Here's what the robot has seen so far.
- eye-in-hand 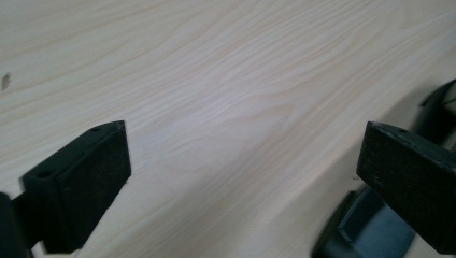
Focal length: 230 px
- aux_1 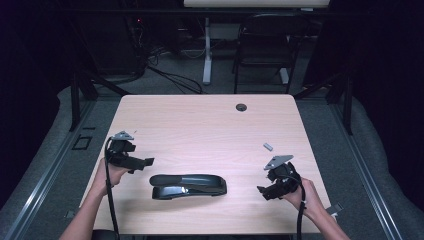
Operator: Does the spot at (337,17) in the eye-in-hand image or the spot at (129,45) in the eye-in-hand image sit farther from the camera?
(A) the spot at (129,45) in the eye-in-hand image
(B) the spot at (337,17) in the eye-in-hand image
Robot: (B)
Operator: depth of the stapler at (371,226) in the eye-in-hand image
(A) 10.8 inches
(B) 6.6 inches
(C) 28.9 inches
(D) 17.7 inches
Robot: (B)
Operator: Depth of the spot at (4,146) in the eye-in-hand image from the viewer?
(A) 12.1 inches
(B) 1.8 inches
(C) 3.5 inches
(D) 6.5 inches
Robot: (D)
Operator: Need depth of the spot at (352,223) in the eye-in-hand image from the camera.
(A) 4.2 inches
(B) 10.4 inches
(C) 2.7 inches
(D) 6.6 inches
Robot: (D)
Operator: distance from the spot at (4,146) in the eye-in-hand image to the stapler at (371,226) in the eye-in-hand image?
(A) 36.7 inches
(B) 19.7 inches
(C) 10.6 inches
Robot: (C)
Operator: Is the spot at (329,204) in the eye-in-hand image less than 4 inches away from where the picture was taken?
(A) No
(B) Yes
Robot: (A)
